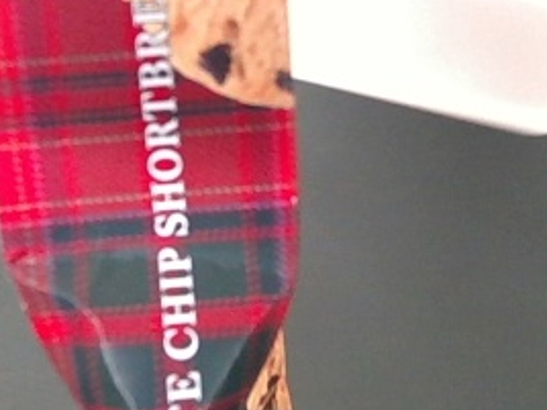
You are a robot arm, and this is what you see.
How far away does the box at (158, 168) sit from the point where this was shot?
9.8 cm

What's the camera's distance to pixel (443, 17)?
42.7 cm

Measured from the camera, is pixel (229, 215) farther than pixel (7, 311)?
nope

